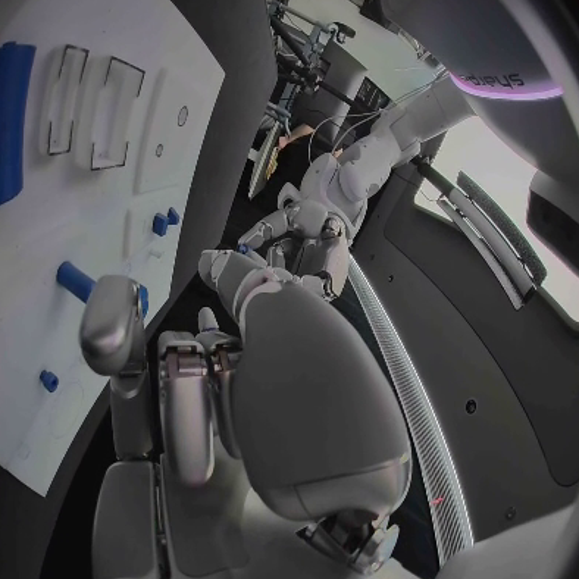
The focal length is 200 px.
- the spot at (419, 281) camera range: 1.78 m
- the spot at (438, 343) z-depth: 1.39 m
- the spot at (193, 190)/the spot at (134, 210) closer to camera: the spot at (134, 210)
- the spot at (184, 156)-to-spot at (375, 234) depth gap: 2.53 m
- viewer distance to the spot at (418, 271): 1.83 m
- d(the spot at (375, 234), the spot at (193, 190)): 2.87 m
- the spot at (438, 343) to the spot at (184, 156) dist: 1.88 m
